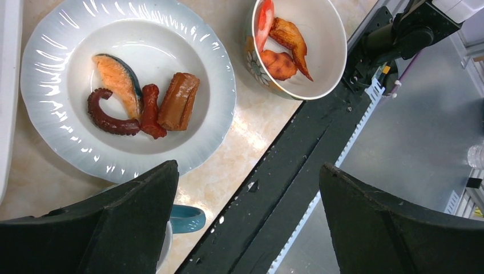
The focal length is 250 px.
[request] how far to the white plate at pixel column 150, row 31 from the fingertips
(in cm) Round it. Don't use digits.
[reply] twenty-two centimetres
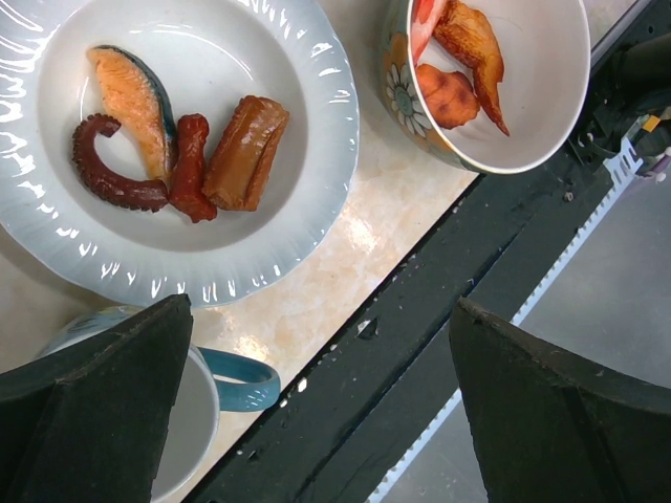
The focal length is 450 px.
[request] how far to the blue-handled mug at pixel column 208, row 395 from the fingertips
(in cm) Round it. Don't use digits.
[reply] eight centimetres
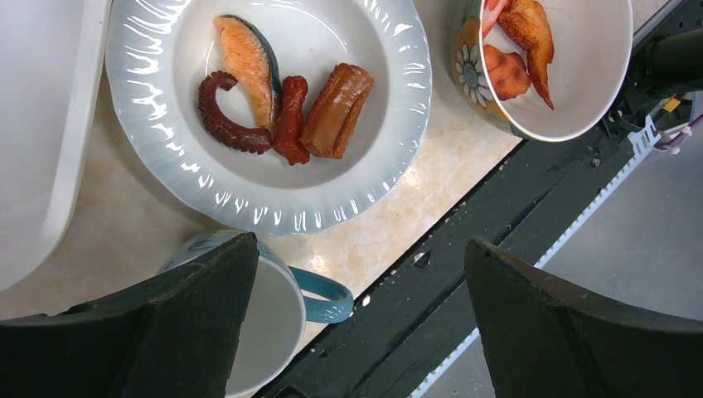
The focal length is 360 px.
[request] how far to the white ribbed-rim plate at pixel column 264, row 196 from the fingertips
(in cm) Round it. Don't use digits.
[reply] twelve centimetres
